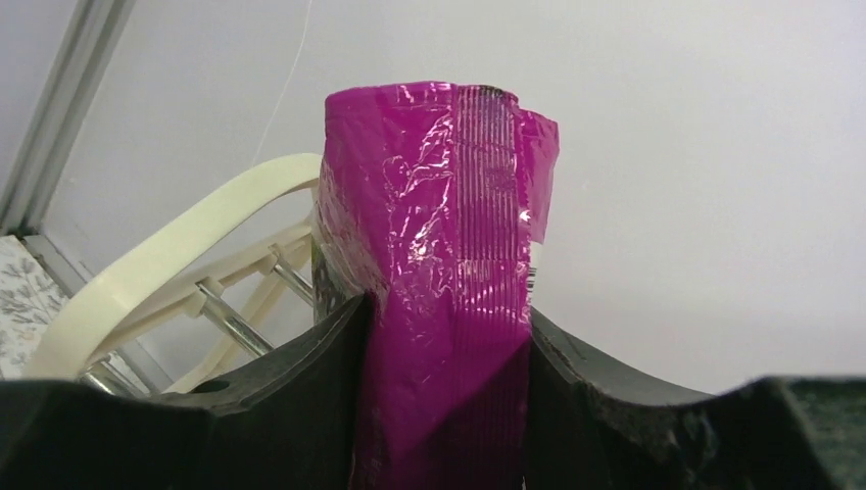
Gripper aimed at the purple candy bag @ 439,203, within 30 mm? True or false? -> False.
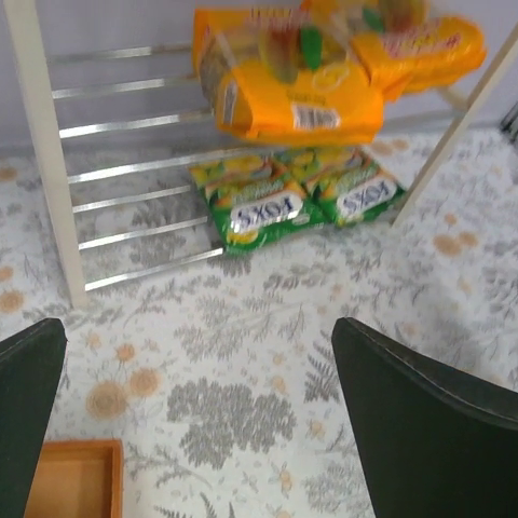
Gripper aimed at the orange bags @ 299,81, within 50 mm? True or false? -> False.
